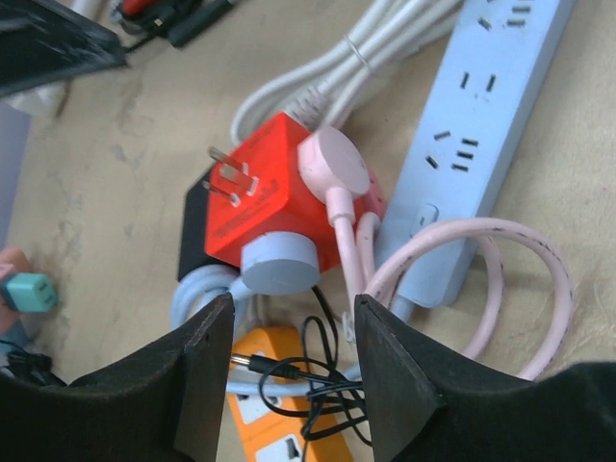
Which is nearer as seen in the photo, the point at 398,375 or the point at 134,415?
the point at 134,415

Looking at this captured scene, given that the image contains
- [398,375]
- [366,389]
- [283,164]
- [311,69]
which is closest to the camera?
[398,375]

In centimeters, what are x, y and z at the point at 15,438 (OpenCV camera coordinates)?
(-2.7, 1.9, 3.8)

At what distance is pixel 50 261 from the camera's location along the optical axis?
51.0 centimetres

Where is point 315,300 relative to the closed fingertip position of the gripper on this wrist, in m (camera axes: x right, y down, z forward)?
(0.009, 0.016, 0.119)

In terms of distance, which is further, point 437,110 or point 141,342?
point 141,342

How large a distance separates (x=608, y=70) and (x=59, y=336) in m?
0.54

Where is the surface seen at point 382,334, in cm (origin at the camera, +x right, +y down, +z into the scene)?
(1.9, 2.6, 10.6)

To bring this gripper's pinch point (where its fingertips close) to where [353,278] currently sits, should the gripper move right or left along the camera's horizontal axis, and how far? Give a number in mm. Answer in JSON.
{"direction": "right", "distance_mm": 23}

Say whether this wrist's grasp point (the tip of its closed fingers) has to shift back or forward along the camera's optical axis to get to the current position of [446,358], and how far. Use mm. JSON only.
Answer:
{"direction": "back", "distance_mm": 58}

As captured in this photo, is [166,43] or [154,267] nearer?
[154,267]

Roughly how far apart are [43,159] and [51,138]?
3.2cm

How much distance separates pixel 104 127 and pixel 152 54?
0.342ft

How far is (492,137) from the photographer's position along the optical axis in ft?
0.63

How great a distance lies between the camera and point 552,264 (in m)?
0.17

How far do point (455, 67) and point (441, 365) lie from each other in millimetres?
169

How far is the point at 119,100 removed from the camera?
0.46m

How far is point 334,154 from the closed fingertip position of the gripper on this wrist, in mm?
77

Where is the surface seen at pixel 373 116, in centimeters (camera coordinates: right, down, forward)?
(4.1, -7.1, 26.3)

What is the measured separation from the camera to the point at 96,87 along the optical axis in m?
0.50

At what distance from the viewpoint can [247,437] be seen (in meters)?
0.24

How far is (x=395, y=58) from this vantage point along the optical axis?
9.17 inches

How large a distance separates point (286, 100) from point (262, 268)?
11.1cm

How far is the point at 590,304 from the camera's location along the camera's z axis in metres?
0.18

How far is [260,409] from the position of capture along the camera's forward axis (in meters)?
0.24

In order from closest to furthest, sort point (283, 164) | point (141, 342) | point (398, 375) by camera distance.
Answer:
point (398, 375) → point (283, 164) → point (141, 342)
